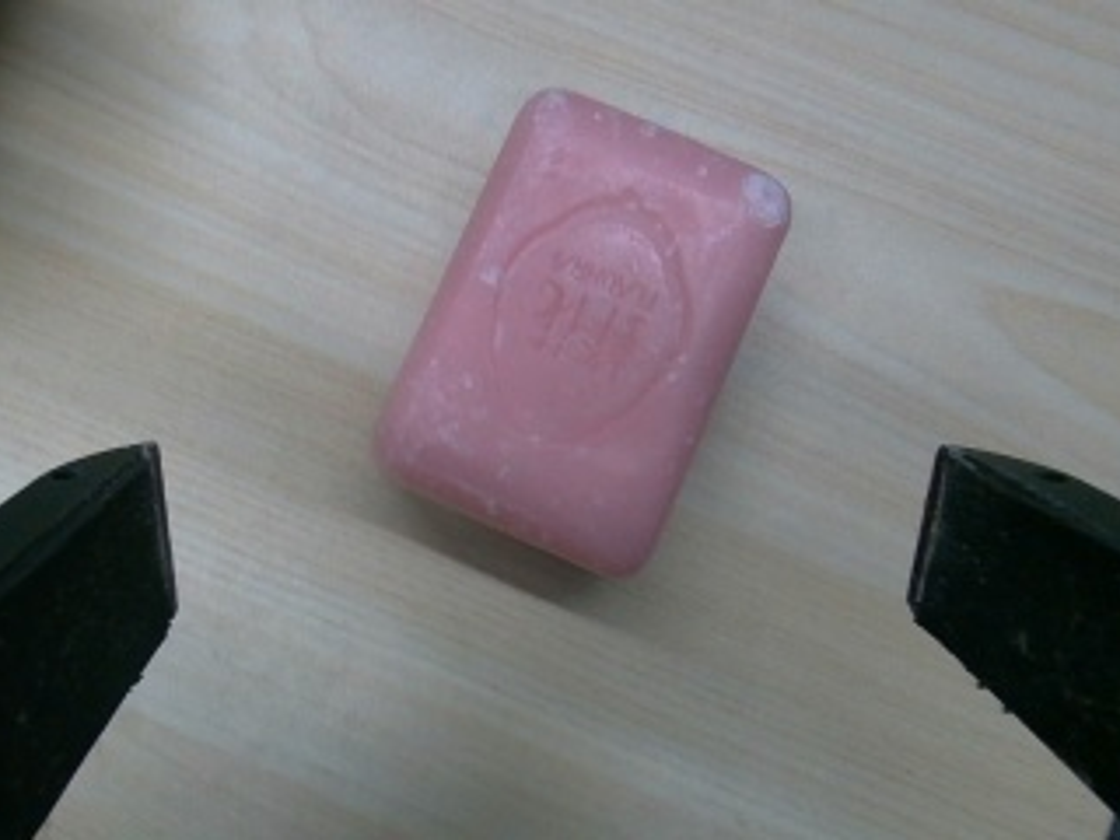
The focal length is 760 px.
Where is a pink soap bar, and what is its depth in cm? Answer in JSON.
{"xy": [582, 327], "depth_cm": 12.9}
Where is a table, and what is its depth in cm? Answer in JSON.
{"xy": [957, 176], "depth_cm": 15.9}
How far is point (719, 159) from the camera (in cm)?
13.3
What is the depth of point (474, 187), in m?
0.16
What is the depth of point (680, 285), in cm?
12.9
